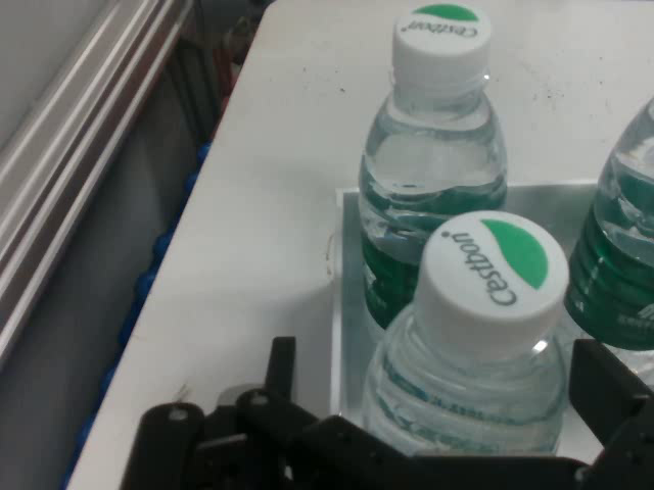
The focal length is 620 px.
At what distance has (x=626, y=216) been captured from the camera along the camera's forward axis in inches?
9.48

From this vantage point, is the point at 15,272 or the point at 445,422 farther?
the point at 15,272

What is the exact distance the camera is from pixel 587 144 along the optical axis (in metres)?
0.425

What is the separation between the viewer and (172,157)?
823 millimetres

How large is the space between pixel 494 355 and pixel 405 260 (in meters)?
0.112

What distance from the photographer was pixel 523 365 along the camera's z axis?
5.94 inches

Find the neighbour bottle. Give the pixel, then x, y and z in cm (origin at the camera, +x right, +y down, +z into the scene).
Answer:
(434, 184), at (3.9, -2.2, 22.7)

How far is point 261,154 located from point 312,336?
158mm

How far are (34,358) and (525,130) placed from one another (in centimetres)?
45.5

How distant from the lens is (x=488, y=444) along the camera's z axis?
0.161m

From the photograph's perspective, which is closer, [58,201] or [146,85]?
[58,201]

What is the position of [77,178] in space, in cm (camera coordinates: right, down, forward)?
(-21.5, -5.7, 53.6)

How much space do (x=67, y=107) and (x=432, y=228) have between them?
44.3 cm

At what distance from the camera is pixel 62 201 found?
52.0 centimetres

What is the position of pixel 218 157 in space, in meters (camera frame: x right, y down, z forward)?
(-0.079, -0.063, 0.449)

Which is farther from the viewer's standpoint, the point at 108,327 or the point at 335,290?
the point at 108,327

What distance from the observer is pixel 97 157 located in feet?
1.856

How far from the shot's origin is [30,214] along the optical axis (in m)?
0.487
